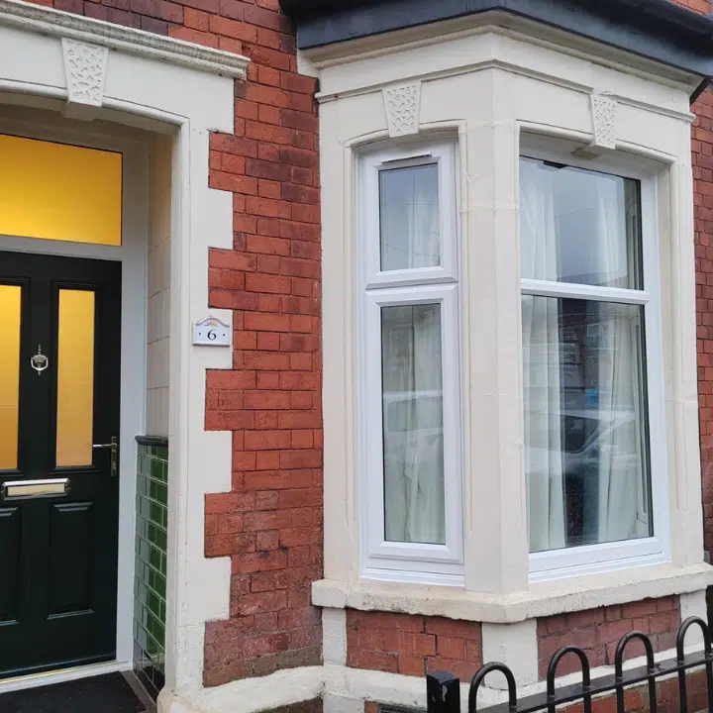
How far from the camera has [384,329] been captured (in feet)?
12.2

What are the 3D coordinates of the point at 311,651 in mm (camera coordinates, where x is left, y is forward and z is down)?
(220, 3568, 1437)

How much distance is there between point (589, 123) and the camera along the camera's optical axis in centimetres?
373

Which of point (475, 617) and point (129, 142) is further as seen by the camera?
point (129, 142)

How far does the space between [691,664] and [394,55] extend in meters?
2.93

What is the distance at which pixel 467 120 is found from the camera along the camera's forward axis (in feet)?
11.4

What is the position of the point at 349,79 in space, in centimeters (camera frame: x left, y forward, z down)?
(4, 370, -140)

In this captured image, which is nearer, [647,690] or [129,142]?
[647,690]

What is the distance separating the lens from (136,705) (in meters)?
3.63

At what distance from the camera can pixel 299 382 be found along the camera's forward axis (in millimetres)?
3639

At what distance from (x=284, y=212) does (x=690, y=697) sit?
3284 mm

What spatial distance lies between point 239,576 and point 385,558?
0.71 m

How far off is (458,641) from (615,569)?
998 mm

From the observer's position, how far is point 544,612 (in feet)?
10.8

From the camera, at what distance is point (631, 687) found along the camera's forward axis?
3559 millimetres

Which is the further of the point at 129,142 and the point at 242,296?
the point at 129,142

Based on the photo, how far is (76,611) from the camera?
4023mm

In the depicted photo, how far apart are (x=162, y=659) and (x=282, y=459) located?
1.14 metres

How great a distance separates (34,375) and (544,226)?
286cm

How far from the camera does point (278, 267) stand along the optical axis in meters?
3.62

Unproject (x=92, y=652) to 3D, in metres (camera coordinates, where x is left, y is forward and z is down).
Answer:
(1.46, 4.04, 1.63)
